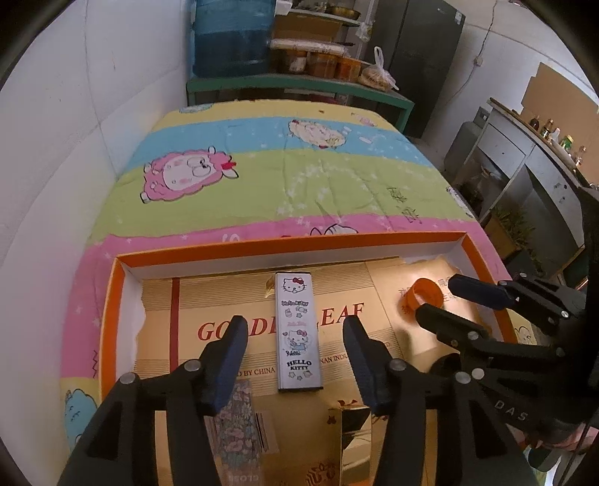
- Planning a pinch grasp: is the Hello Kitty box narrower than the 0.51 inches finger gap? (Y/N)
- N
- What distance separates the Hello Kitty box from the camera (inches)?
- Roughly 5.2 inches
